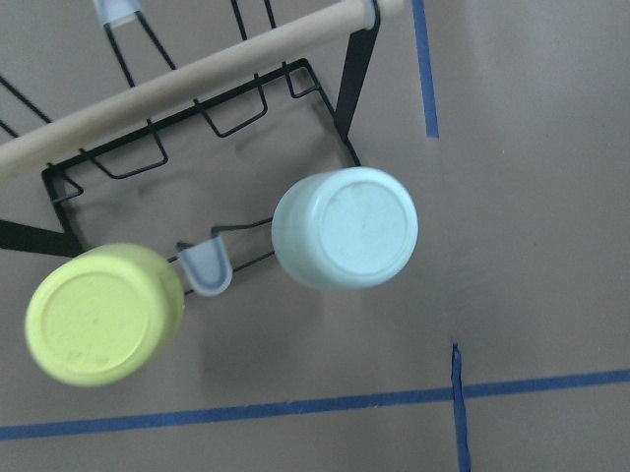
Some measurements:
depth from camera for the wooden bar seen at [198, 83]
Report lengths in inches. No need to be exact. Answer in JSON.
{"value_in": 8}
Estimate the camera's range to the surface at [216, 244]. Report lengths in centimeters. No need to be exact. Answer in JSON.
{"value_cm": 22}
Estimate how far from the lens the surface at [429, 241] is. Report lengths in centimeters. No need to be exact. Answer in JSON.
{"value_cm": 38}
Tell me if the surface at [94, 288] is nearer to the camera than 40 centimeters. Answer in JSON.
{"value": true}
